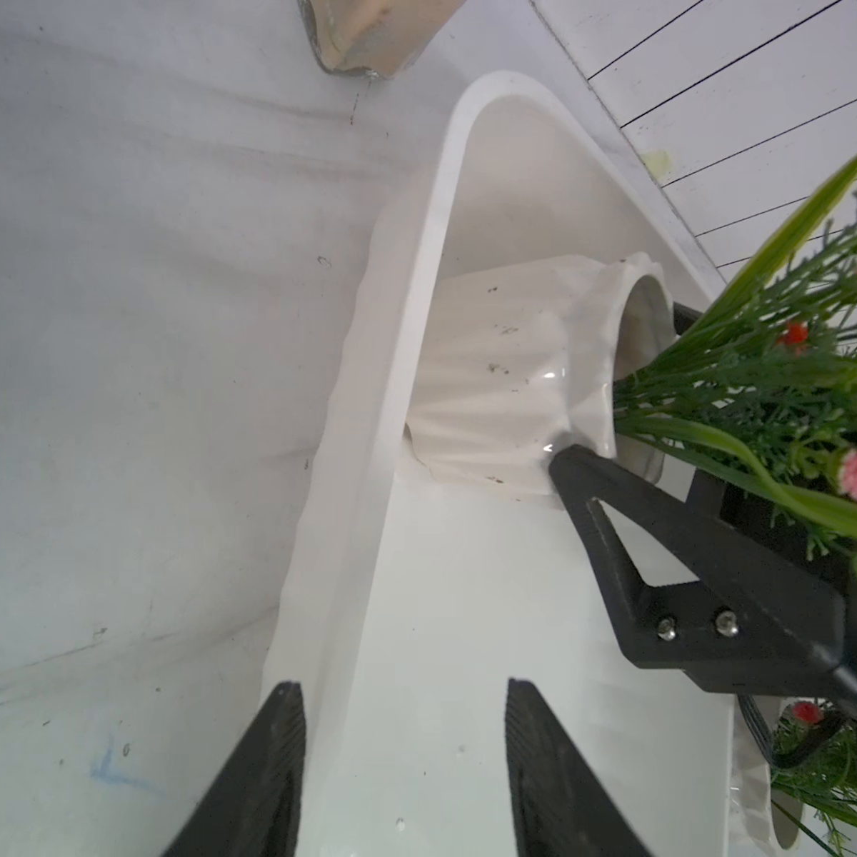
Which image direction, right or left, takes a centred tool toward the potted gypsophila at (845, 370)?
right

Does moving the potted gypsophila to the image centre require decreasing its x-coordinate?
yes

